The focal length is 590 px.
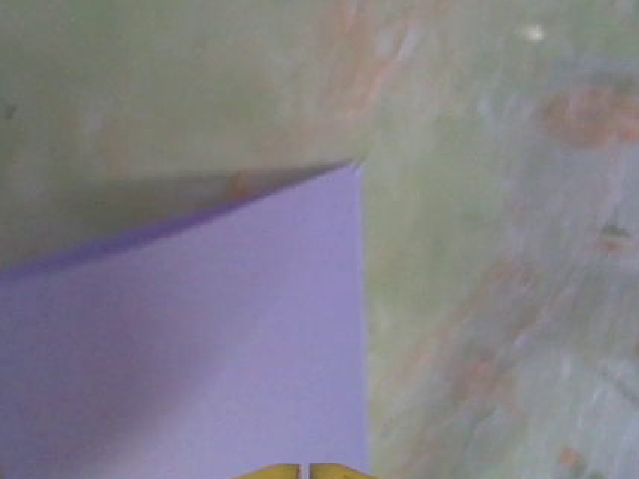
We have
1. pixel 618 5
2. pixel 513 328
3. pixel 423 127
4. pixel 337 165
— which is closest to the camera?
pixel 337 165

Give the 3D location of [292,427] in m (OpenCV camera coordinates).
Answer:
(-0.007, 0.048, 0.147)

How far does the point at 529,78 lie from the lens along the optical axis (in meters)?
0.218

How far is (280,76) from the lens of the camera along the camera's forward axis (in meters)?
0.126

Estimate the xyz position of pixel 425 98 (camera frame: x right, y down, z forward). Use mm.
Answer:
(30, -40, 169)

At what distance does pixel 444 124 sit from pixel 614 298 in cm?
24.5

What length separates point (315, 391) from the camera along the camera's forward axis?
15.1 cm

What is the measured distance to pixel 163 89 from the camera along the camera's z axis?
10.5 cm

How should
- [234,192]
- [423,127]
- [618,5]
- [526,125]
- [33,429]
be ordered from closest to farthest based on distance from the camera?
[33,429]
[234,192]
[423,127]
[526,125]
[618,5]

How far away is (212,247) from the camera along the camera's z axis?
4.67 inches

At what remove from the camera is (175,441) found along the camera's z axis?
0.389ft

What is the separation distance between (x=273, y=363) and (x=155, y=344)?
0.035m

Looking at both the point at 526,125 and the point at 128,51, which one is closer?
the point at 128,51

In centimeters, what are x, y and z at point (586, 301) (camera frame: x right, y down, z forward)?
(14.4, 3.4, 31.9)

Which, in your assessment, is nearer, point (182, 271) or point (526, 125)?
point (182, 271)

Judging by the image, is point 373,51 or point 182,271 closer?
point 182,271

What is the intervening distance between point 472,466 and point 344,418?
0.343 ft

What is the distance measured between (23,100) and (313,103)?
2.56 inches

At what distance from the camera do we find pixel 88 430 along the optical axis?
0.337 feet

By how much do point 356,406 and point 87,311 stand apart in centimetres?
9.2

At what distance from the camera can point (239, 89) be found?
11.8 centimetres

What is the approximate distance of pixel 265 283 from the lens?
0.132m
